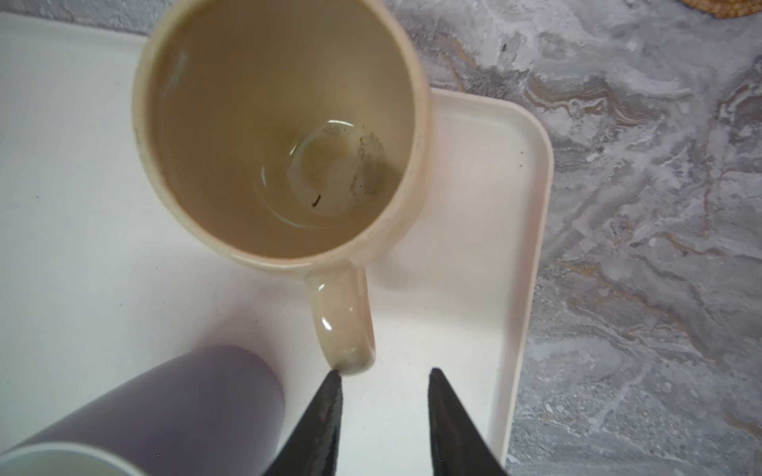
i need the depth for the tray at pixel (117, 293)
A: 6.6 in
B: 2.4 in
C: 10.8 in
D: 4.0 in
A: 6.6 in

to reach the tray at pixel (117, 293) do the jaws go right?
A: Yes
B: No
B: No

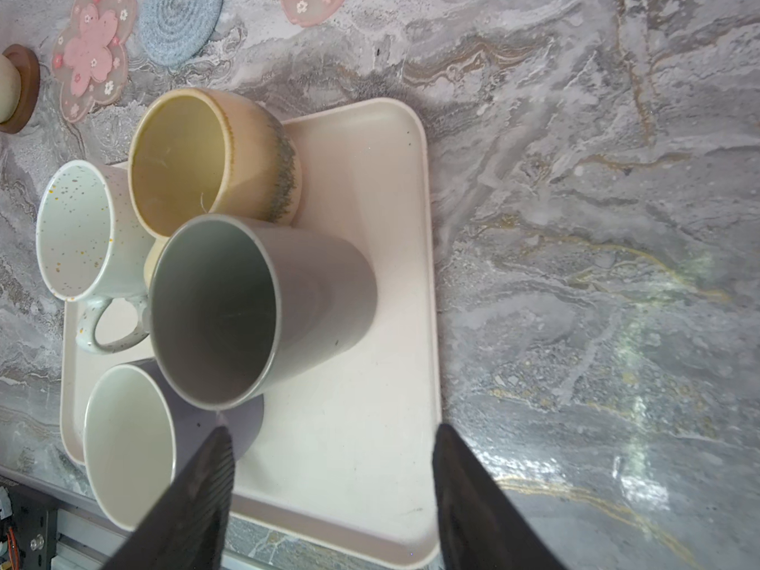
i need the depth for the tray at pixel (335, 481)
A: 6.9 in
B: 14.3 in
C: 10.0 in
C: 10.0 in

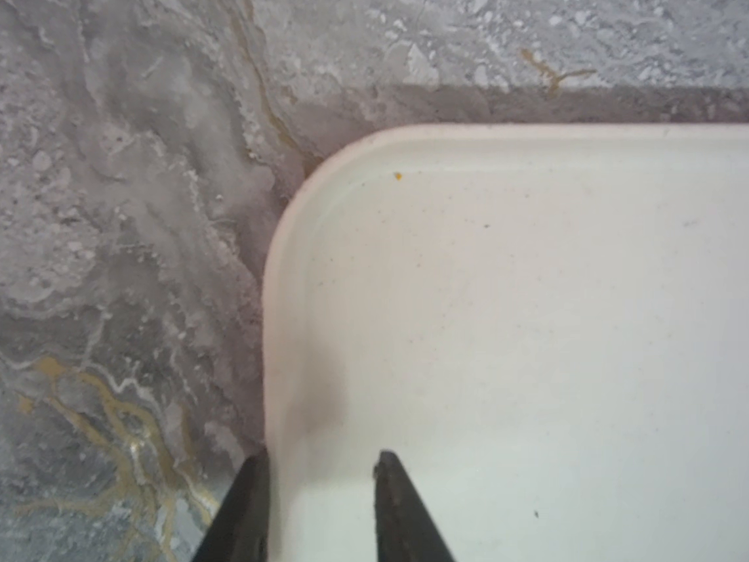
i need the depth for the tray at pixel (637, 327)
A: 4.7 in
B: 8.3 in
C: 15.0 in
A: 4.7 in

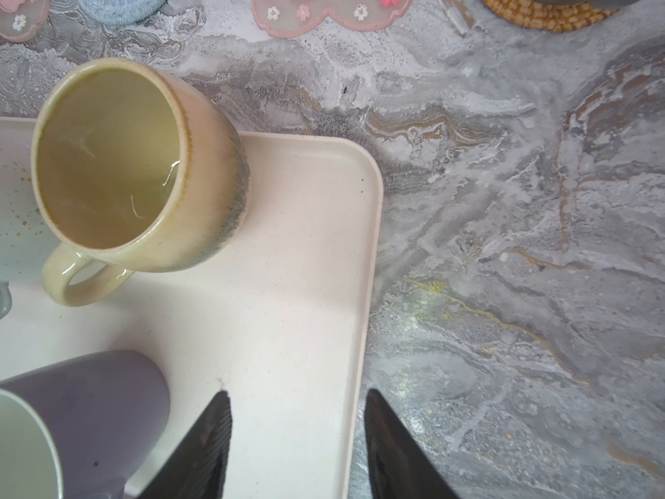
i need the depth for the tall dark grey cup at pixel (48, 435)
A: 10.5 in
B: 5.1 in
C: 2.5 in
B: 5.1 in

